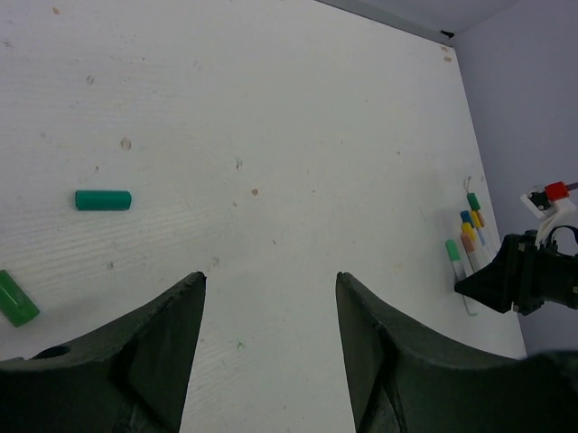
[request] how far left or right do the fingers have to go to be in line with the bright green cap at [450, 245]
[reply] 23.9 cm to the right
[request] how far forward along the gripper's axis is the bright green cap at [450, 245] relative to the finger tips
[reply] about 23.3 cm
